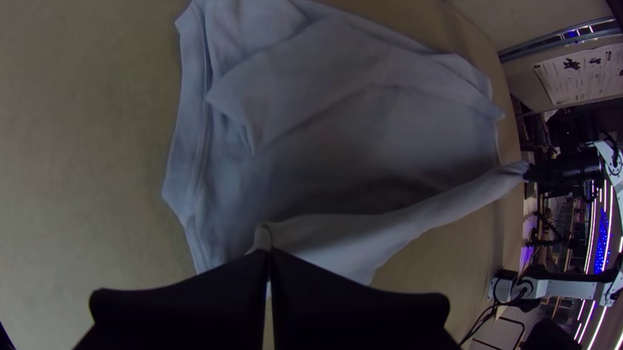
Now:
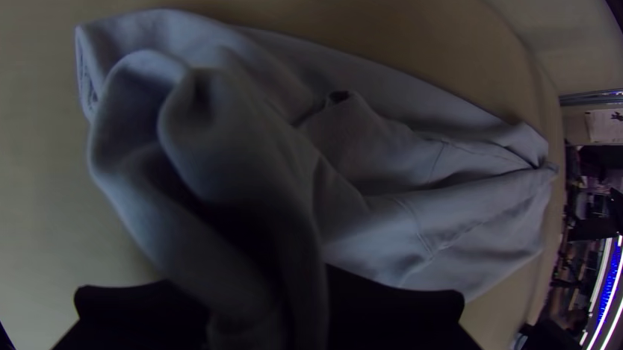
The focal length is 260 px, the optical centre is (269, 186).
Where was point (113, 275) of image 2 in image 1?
[49, 137]
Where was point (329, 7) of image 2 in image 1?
out of view
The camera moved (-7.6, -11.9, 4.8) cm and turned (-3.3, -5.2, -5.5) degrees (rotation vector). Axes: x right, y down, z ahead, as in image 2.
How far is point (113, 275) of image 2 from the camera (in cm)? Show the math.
In image 1: (49, 137)
Lens distortion: too large to triangulate
Depth ≈ 12.2 cm
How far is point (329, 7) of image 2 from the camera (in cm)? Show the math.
In image 1: out of view, so can't triangulate
Depth ≈ 14.4 cm
